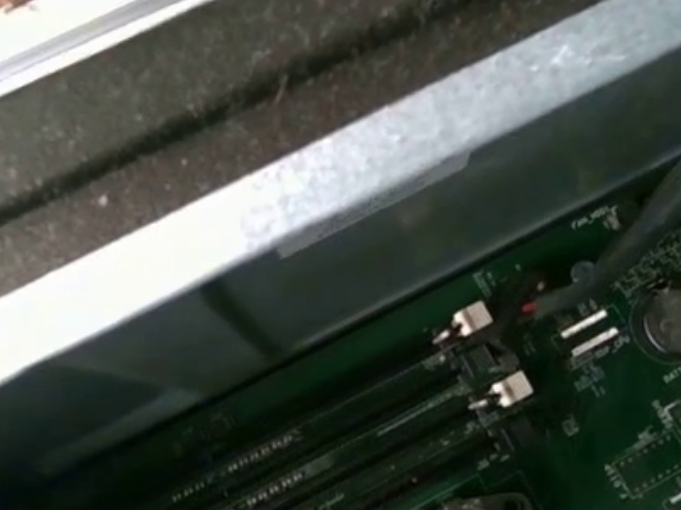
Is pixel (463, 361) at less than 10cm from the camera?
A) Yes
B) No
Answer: B
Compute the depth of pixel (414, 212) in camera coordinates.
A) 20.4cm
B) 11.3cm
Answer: B
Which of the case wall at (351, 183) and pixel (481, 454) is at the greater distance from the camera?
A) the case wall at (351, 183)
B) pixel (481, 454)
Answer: B
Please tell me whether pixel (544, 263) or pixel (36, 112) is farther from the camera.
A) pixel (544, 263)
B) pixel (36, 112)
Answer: A
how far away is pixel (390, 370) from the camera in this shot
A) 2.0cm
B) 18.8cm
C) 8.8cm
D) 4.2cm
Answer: B
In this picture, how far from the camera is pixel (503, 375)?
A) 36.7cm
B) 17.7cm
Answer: B
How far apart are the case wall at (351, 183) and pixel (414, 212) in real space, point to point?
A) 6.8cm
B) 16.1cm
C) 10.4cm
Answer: A
